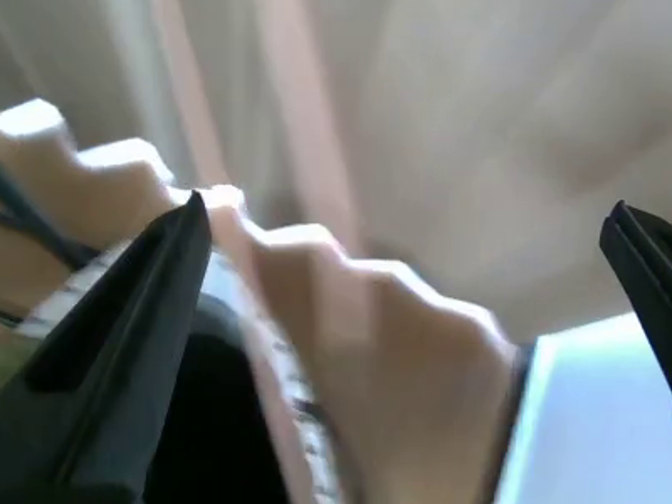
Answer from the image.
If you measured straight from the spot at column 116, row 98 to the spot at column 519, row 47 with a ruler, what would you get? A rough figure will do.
roughly 64 cm
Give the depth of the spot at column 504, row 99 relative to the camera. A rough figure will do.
roughly 59 cm
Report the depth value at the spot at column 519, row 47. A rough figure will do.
roughly 52 cm
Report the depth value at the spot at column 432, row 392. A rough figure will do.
roughly 102 cm
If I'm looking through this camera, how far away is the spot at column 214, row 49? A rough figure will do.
roughly 67 cm
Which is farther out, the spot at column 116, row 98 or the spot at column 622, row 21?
the spot at column 116, row 98
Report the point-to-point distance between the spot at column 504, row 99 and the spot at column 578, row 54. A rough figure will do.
roughly 10 cm
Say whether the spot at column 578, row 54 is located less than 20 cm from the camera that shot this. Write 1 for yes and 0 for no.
0
